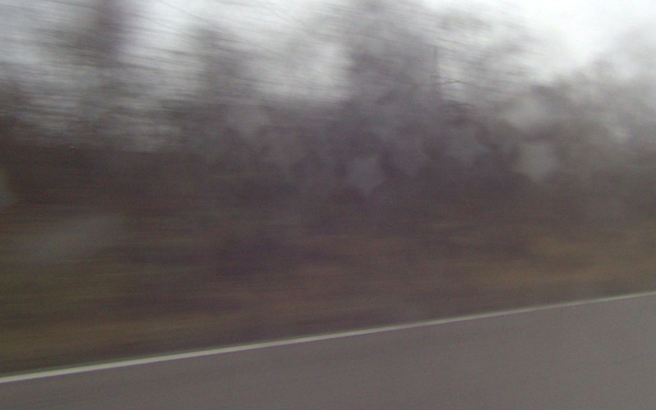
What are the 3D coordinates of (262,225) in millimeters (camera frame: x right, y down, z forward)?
(-1127, 341, 9678)

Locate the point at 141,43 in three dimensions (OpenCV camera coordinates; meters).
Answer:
(-3.40, -2.85, 10.31)

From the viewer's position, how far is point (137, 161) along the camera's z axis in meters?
9.34

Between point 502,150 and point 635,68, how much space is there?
6065 millimetres

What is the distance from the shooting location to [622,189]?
591 inches

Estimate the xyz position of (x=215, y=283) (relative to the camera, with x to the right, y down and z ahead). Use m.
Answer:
(-1.64, 1.11, 8.31)

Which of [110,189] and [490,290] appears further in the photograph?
[110,189]

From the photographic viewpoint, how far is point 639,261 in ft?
37.2

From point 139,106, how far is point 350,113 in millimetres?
4462

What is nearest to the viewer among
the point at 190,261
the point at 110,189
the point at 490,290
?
the point at 490,290

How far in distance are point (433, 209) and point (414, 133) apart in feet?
5.79

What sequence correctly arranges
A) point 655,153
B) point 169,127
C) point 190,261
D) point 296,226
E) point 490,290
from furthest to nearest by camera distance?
point 655,153, point 169,127, point 296,226, point 190,261, point 490,290

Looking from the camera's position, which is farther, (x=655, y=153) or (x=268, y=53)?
(x=655, y=153)

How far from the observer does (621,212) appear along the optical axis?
1426 cm

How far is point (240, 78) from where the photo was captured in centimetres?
1197

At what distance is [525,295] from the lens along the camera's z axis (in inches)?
296

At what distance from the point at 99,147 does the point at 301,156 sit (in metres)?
3.56

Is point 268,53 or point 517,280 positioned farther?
point 268,53

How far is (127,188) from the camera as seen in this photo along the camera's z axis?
30.6 feet

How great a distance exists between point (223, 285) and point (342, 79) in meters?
5.28

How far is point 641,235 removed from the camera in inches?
526

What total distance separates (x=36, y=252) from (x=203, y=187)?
2.88 meters

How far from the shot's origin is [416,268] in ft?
32.1
